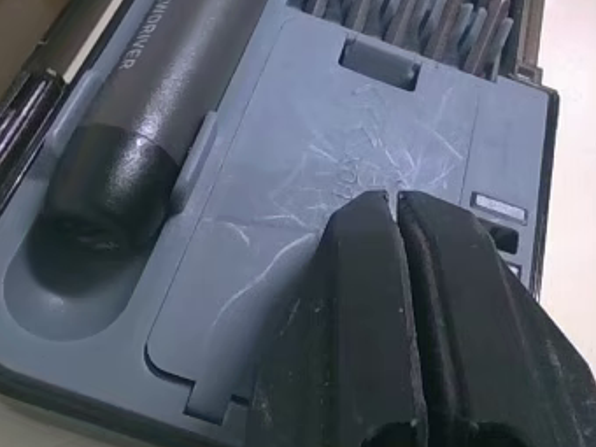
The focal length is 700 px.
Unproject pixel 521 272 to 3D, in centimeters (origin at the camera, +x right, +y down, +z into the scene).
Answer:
(3.5, 0.8, 10.8)

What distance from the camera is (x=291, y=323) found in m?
0.076

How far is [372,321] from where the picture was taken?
6.6 centimetres

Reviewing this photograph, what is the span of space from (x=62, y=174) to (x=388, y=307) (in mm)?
53

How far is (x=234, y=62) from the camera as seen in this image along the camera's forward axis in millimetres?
115

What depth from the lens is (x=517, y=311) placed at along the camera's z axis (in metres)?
0.068

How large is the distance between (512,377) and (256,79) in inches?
2.81

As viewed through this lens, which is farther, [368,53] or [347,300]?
[368,53]

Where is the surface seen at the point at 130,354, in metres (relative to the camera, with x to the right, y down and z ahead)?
(-0.021, 0.017, 0.092)

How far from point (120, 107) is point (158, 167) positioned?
11 millimetres

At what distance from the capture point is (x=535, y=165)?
0.119 m

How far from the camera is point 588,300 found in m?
0.124

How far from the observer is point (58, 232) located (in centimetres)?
9.7

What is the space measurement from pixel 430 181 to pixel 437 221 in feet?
0.086

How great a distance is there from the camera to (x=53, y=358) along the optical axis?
0.295 feet

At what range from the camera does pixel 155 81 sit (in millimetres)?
103

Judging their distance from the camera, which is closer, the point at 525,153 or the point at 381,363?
the point at 381,363

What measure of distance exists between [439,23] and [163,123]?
0.062 m

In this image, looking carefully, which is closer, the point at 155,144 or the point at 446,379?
the point at 446,379

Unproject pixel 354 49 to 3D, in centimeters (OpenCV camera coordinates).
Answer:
(1.0, -3.2, 12.4)
